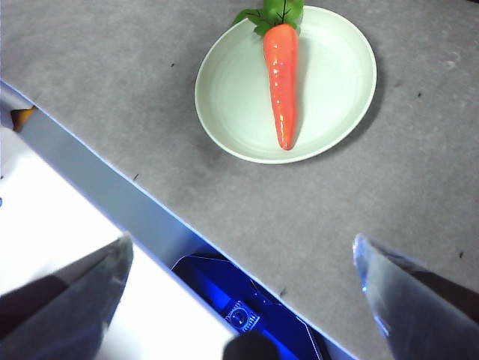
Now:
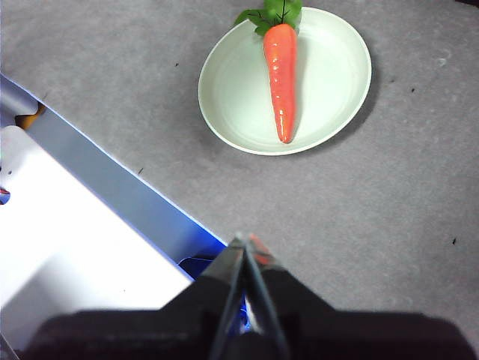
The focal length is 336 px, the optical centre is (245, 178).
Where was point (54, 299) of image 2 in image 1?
hidden
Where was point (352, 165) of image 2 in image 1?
[356, 173]
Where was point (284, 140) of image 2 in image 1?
[285, 147]
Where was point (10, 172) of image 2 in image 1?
[2, 177]
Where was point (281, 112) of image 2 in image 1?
[281, 117]
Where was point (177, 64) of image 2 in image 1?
[172, 65]
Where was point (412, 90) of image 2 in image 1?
[419, 95]
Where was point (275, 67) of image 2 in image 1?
[275, 71]
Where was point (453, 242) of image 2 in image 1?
[460, 256]
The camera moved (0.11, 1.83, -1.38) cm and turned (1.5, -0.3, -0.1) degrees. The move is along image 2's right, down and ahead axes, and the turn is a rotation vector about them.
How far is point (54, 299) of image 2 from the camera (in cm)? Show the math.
In image 1: hidden, so can't triangulate
Estimated depth ≈ 38.7 cm
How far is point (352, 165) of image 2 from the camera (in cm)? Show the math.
In image 1: (356, 173)
Lens distortion: small
With the camera's turn undone = (356, 173) rotated by (-1.5, 0.3, 0.1) degrees = (358, 182)
Shift in y = 182 − 165 = 17 px
Pixels from centre = 182 − 178 = 4 px
Depth = (focal length × move down − pixels from centre × move ahead) ÷ shift = (336 × 1.83 − 4 × (-1.38)) ÷ 17 = (614.88 − (-5.52)) ÷ 17 = 620.4 ÷ 17 = 36.5 cm
